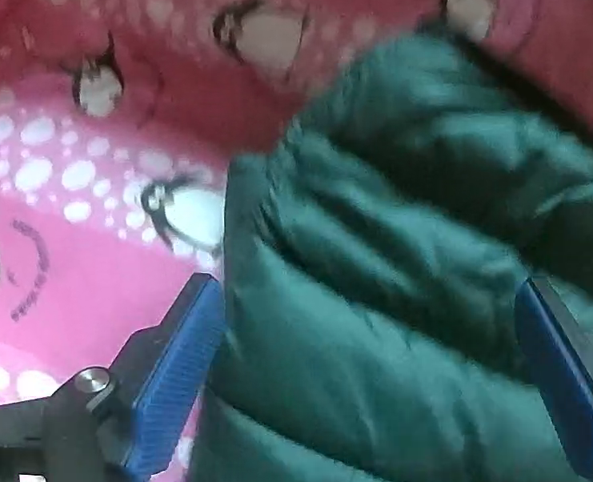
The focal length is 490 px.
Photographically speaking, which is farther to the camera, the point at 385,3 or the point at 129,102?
the point at 129,102

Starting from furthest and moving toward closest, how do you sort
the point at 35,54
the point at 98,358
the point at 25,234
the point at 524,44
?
the point at 35,54
the point at 524,44
the point at 25,234
the point at 98,358

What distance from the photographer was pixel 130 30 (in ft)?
0.888

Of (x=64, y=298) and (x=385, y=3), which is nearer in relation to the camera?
(x=64, y=298)

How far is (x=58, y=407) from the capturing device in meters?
0.073

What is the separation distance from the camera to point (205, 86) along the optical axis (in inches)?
11.06

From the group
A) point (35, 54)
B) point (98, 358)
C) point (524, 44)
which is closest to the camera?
point (98, 358)

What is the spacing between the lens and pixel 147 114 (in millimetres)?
283

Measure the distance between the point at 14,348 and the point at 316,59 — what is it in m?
0.216

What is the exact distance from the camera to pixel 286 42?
259 mm

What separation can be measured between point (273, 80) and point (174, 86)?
0.063 meters

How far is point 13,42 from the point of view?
26.2 cm

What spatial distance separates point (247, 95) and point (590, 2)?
0.689ft

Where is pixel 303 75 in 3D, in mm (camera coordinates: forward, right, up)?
(267, 3, 92)

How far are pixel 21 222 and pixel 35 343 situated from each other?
0.212 feet

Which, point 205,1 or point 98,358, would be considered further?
point 205,1

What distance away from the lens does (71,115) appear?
0.882 feet

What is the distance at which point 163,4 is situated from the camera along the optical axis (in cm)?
25.9

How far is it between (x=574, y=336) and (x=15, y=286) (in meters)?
0.219

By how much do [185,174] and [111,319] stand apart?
9.5cm

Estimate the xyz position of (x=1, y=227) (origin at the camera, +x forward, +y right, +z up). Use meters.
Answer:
(0.216, -0.149, 0.001)

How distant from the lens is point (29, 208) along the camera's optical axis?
0.744 ft

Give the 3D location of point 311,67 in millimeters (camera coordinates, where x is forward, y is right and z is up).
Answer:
(265, 7, 97)
